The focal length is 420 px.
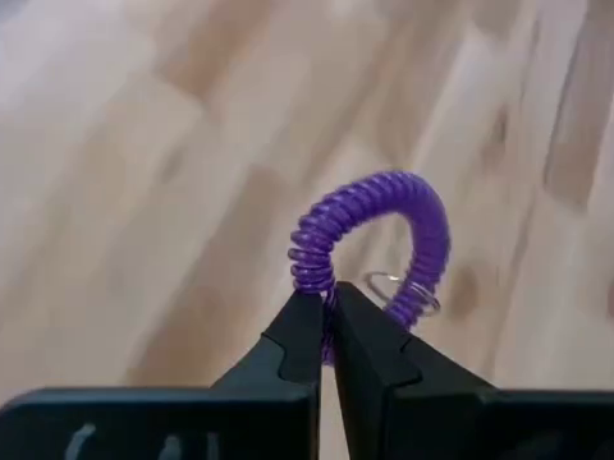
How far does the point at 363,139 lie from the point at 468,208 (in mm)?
84

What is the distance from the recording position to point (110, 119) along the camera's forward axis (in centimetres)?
23.3

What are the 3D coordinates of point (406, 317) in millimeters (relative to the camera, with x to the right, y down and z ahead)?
(30, 26, 125)

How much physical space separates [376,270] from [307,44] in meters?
0.160

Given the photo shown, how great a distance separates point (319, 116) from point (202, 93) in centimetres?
7.4

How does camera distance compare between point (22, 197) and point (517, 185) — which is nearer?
point (22, 197)

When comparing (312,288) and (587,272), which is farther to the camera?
(587,272)

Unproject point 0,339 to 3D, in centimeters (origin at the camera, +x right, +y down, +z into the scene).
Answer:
(-14.6, 5.2, 19.0)

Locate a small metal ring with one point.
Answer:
(393, 288)

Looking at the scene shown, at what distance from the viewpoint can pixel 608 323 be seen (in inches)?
11.12

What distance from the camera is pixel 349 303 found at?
0.091 metres

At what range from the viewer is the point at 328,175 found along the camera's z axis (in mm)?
258

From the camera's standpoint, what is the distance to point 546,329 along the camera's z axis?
268 mm

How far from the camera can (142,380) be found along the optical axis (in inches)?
7.89

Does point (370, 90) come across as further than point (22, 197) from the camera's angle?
Yes

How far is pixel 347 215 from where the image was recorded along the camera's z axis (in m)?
0.103

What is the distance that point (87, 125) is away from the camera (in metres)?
0.229

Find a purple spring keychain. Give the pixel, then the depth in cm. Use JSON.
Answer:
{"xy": [374, 243], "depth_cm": 25.3}

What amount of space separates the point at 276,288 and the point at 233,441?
19.6 centimetres
